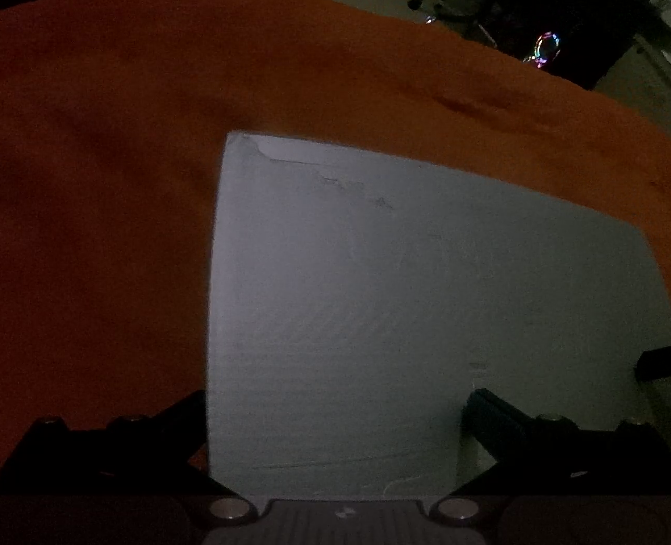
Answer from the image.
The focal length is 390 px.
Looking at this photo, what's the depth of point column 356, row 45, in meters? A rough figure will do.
0.38 meters from the camera.

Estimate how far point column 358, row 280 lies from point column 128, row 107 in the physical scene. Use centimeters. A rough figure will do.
~26 centimeters

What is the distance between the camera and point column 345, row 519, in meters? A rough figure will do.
The camera is 0.06 meters from point column 345, row 519.

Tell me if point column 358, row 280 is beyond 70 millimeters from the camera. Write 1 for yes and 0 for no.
1

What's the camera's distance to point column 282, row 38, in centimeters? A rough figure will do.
Roughly 36 centimeters.

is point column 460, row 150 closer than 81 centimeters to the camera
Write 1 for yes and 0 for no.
1

